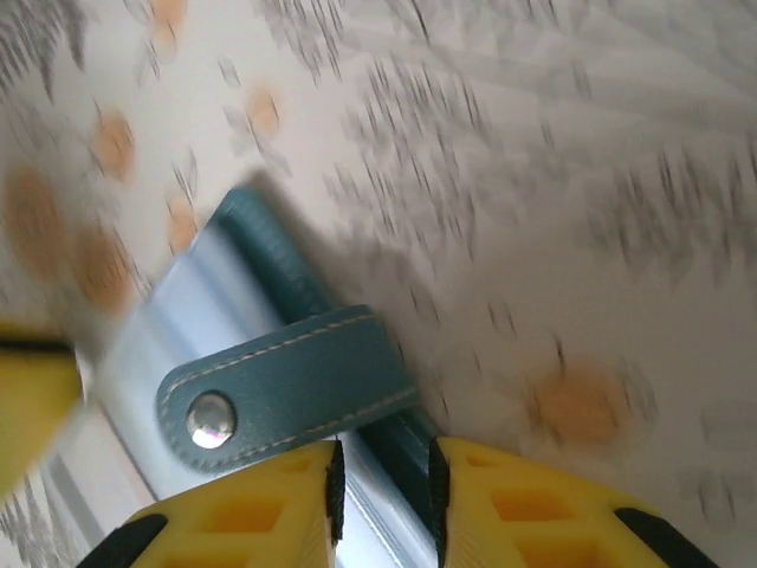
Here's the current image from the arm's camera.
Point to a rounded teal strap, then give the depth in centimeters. (296, 385), 9.7 cm
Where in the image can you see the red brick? This photo doesn't show any red brick.
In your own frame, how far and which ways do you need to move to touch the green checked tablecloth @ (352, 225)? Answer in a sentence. I can't find the green checked tablecloth in this picture.
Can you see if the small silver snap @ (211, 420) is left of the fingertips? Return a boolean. True
